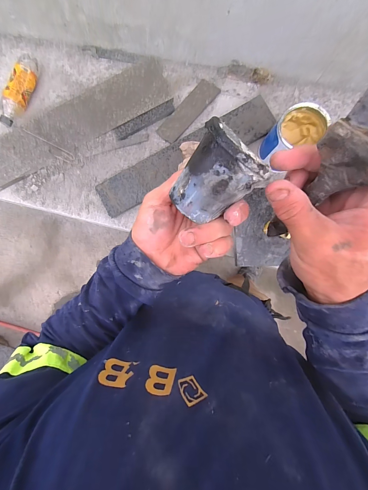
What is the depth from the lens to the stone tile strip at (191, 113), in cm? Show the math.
Edge pixels: (213, 83), (162, 139)
True span across the line of sight: about 19.5 cm
Apparent span = sqrt((213 - 162)^2 + (139 - 83)^2) = 76 px
Focal length: about 240 px
Distance from the camera = focal length * true span / apparent span = 240 * 19.5 / 76 = 61.6 cm
